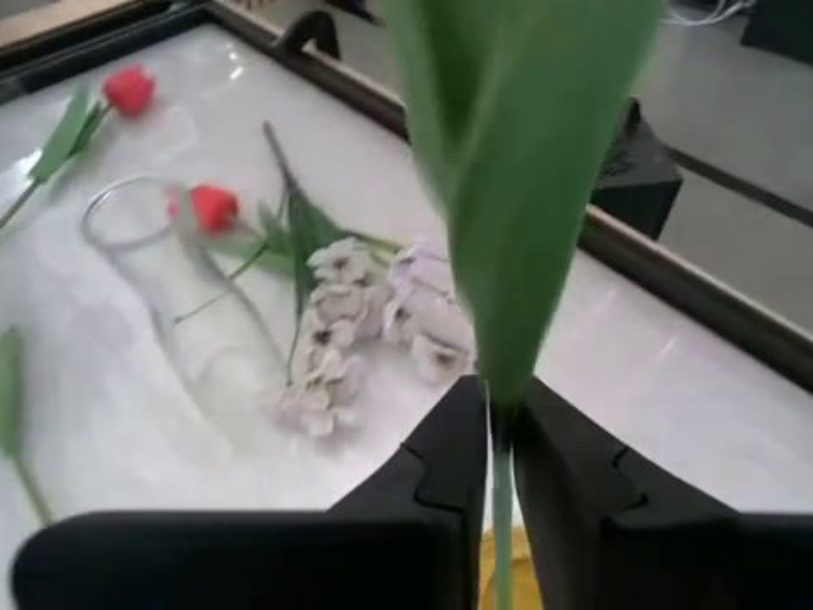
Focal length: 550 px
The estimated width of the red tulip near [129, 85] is 41mm.
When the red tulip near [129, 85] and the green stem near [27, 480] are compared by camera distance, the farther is the red tulip.
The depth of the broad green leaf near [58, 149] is 481mm.
